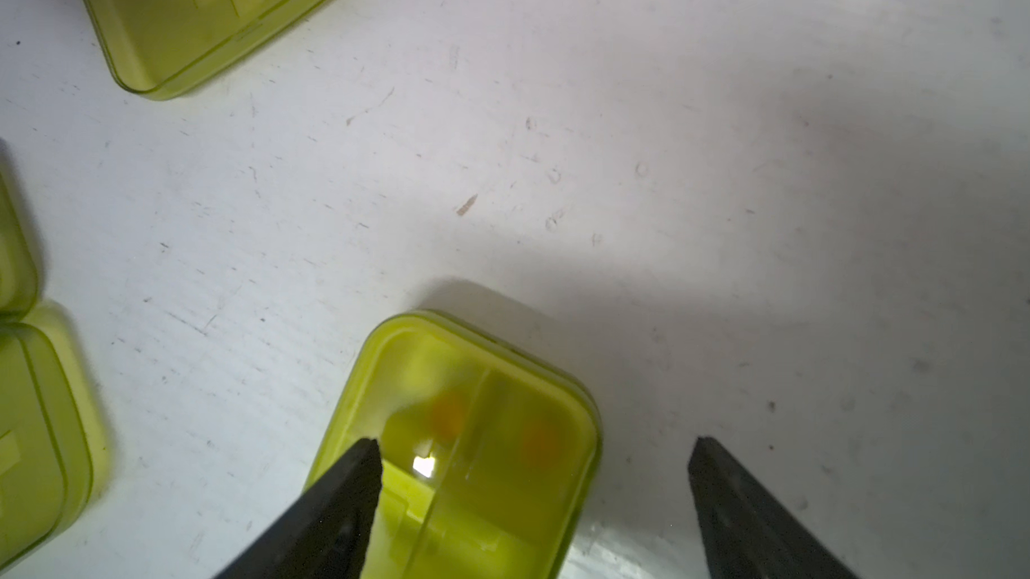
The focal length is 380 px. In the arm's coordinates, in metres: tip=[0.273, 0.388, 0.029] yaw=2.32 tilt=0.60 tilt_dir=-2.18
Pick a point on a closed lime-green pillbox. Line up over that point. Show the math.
Closed lime-green pillbox: at (469, 453)
Going straight down, the gripper lands at: (541, 456)
Offset right in the image ≈ -0.019 m
Offset up in the image ≈ 0.000 m
Image right, in the arm's axes = (cos(yaw), sin(yaw)) = (cos(2.32), sin(2.32)) = (-0.681, 0.732)
Image up, in the arm's axes = (-sin(yaw), cos(yaw)) = (-0.732, -0.681)
Move = offset right · image right + offset up · image up = -0.019 · (-0.681, 0.732) + 0.000 · (-0.732, -0.681) = (0.013, -0.014) m
New position = tip + move = (0.273, 0.388) + (0.013, -0.014) = (0.286, 0.374) m
Distance to move = √(0.013² + (-0.014)²) = 0.019 m
Lined up already (within 0.02 m)? 0.019 < 0.02, so yes
